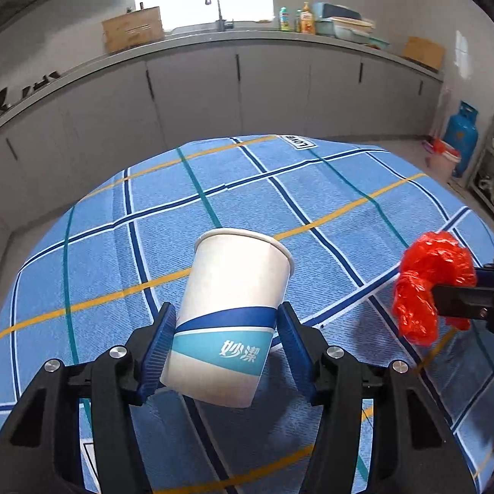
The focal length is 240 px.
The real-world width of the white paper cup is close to 4.8 cm.
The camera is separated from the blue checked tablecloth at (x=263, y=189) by 23.4 cm.
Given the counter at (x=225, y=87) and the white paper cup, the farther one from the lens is the counter.
